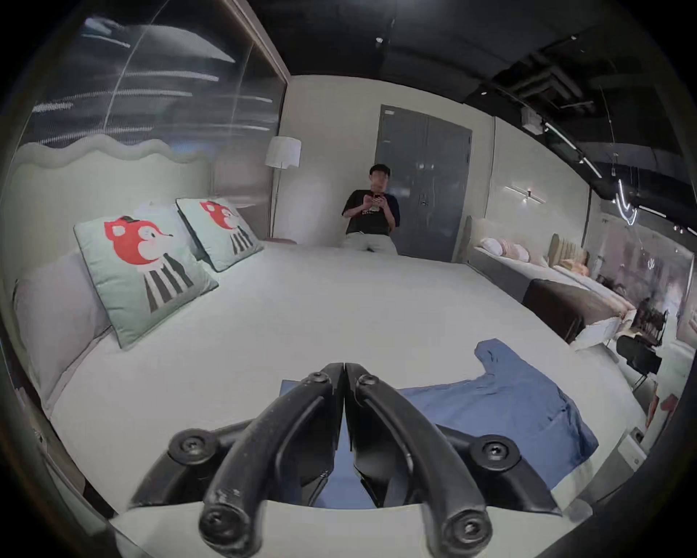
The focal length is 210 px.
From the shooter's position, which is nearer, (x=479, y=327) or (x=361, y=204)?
(x=479, y=327)

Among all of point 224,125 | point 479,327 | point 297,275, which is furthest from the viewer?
point 224,125

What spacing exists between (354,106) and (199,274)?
9.683ft

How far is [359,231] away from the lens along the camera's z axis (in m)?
1.78

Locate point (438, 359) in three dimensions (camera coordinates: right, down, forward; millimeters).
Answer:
(221, 200, 455)

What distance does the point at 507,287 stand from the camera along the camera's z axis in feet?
6.08

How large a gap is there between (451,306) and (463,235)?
2.65 metres

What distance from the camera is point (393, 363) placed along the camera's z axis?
0.44 meters

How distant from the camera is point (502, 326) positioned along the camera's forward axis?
2.043 ft

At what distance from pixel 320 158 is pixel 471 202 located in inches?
91.88

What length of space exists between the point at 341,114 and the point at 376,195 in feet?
5.52

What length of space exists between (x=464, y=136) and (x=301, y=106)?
2.43 m

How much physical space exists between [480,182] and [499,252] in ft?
3.79

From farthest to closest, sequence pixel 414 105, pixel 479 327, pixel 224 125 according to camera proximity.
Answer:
pixel 414 105 > pixel 224 125 > pixel 479 327

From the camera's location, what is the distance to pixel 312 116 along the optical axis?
2262 mm

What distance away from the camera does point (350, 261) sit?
3.663 feet

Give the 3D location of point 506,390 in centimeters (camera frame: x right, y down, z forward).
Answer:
(36.6, 26.0, 34.1)

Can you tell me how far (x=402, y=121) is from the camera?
2297 mm

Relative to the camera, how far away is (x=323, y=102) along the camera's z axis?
218.5cm

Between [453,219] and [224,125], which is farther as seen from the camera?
[453,219]

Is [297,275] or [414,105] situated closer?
[297,275]

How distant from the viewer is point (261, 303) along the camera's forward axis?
60.5cm

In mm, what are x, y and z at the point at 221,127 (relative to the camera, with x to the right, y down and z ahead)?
(-1032, -1222, 1155)
